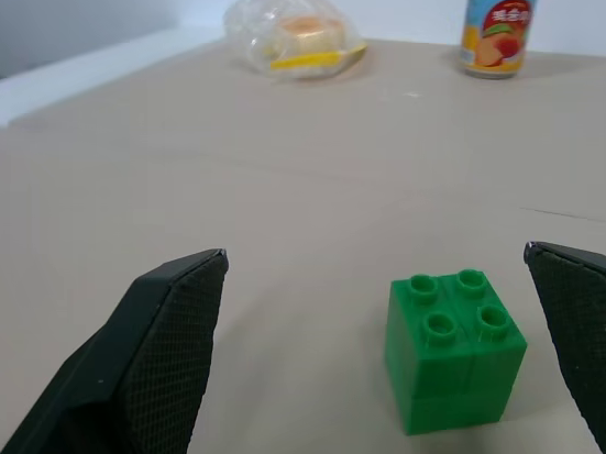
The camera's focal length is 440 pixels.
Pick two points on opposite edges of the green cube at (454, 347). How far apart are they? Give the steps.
Real size: about 4.9 cm
Edges: (444, 275), (467, 427)
Size in the image = sqrt((467 - 444)^2 + (427 - 275)^2) = 154 px
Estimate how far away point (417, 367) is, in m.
0.12
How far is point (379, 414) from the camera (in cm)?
14.1
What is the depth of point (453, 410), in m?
0.13
